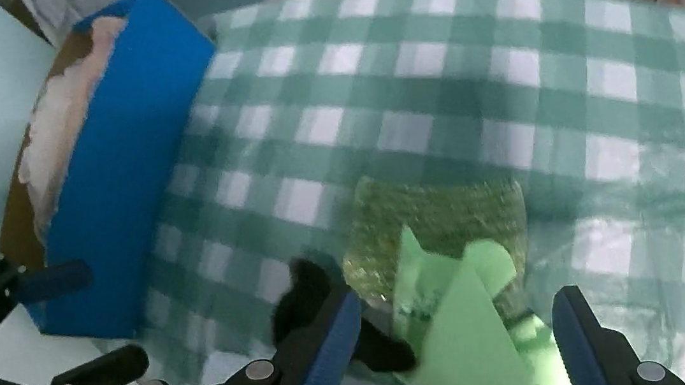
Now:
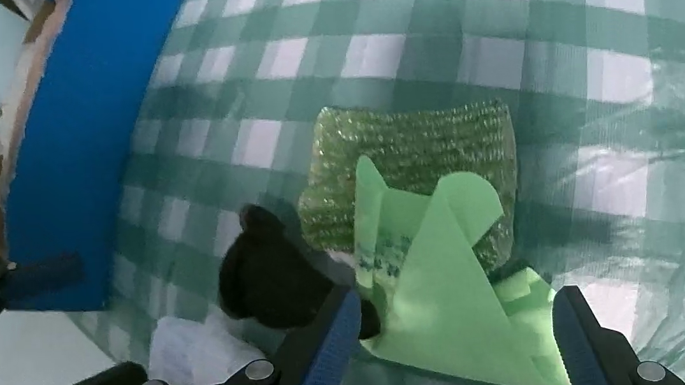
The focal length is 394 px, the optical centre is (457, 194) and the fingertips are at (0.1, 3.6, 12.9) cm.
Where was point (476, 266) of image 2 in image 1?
[494, 314]
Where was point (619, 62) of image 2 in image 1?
[612, 144]
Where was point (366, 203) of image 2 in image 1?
[406, 265]
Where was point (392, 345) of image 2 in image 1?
[421, 377]
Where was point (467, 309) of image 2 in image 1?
[485, 348]
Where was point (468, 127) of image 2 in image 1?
[487, 202]
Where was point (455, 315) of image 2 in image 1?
[475, 352]
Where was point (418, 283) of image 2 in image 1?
[445, 327]
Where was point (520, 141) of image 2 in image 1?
[529, 214]
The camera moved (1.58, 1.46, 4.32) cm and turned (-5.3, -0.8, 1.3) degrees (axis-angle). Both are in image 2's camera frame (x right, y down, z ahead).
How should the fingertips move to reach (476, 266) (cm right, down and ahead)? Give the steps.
Match in image 1: (494, 314)
Lens distortion: too large to triangulate
Depth ≈ 15.9 cm
Right of the camera = (x − centre x) × depth ÷ focal length = (476 − 457) × 15.9 ÷ 394 = 0.8 cm
Down from the camera = (y − centre y) × depth ÷ focal length = (266 − 194) × 15.9 ÷ 394 = 2.9 cm
Offset = (right, down, depth) − fingertips = (0.8, 2.9, 15.9) − (0.1, 3.6, 12.9) = (0.7, -0.7, 3.0) cm
Between the fingers? no
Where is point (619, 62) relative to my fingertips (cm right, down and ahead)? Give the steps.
Match in image 1: (612, 144)
Lens distortion: too large to triangulate
Depth ≈ 18.4 cm
Right of the camera ≈ 8.4 cm
Down from the camera ≈ -6.9 cm
Offset = (right, down, depth) − fingertips = (8.4, -6.9, 18.4) − (0.1, 3.6, 12.9) = (8.3, -10.5, 5.5) cm
Between the fingers? no
